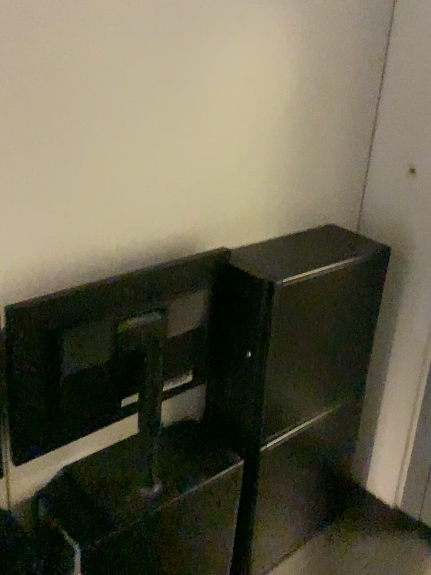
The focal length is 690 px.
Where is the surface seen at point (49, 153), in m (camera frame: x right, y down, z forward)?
(-0.32, -0.26, 1.30)

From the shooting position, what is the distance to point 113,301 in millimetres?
1461

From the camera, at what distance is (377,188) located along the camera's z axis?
1.99 m

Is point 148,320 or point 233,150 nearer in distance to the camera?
point 148,320

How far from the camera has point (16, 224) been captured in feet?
4.32

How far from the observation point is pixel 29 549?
1.54 metres

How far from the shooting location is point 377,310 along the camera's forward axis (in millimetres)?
2091

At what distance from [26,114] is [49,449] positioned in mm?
799

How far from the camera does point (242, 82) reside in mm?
1553

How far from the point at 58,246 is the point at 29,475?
0.56 meters

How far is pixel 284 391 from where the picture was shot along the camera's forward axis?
176 cm

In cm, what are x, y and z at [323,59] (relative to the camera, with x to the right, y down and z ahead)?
(27, -58, 170)

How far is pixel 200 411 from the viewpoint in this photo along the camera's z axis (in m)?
1.77

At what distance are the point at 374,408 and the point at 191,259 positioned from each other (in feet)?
2.99

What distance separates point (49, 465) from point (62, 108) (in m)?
0.84

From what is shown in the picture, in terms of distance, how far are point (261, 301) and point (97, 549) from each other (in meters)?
0.67

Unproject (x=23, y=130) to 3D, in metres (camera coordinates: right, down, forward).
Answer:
(-0.35, -0.29, 1.25)

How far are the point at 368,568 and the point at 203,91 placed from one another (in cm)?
144

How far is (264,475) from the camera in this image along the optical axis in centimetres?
186
